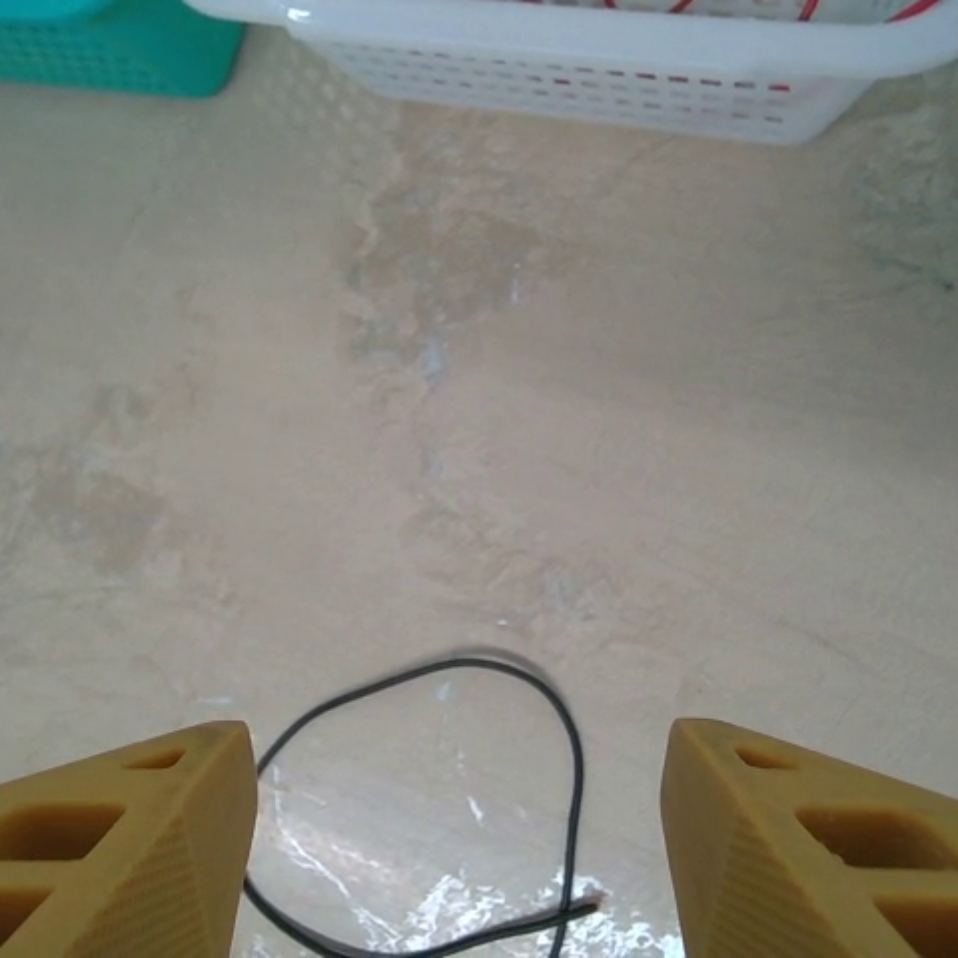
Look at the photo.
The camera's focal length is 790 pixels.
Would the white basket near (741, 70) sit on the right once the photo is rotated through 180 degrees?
No.
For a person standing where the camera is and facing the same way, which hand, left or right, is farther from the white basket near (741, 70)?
Left.
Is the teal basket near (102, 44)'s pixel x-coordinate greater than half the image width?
No.
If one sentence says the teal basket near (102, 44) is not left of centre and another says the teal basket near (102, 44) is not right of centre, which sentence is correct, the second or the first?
The second.
